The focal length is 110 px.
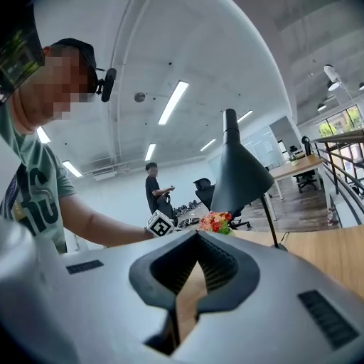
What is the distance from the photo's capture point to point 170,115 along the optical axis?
134.49 inches

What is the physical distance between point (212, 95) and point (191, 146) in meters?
3.780

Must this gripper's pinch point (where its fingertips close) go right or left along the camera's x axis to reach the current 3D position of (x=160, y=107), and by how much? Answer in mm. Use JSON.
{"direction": "left", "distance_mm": 729}

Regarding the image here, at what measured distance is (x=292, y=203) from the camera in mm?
1437

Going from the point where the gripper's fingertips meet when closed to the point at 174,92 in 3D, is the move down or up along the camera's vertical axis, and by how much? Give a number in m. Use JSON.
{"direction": "up", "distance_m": 1.698}

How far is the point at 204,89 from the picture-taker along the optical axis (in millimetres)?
2623

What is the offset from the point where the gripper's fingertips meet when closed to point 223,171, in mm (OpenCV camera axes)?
(78, -73, 105)

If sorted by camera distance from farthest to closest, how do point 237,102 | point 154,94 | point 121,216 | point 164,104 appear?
point 121,216, point 237,102, point 164,104, point 154,94

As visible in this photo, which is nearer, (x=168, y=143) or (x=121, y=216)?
(x=121, y=216)

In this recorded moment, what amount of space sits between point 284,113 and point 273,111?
0.479 meters

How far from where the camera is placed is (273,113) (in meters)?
3.047

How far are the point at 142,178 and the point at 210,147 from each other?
4006 millimetres

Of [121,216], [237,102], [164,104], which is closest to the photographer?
[164,104]

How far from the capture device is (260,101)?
3358mm

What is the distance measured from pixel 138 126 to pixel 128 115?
0.678 m

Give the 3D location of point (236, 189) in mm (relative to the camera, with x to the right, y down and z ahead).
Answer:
(93, 13, 170)

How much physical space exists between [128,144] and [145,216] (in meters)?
3.195

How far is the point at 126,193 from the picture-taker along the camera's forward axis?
4789 mm

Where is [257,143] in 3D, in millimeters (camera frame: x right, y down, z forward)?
(3473, -1799, 4077)

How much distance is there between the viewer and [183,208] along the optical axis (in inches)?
218.71

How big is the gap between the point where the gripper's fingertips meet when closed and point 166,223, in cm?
26.7

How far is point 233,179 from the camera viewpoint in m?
0.185

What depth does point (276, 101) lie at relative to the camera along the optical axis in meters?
2.772

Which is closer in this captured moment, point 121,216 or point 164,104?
point 164,104

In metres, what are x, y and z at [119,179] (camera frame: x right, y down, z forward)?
(-2.948, -0.108, 4.799)

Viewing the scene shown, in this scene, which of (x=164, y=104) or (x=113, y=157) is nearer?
(x=164, y=104)

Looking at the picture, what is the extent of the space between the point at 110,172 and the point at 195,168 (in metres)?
4.410
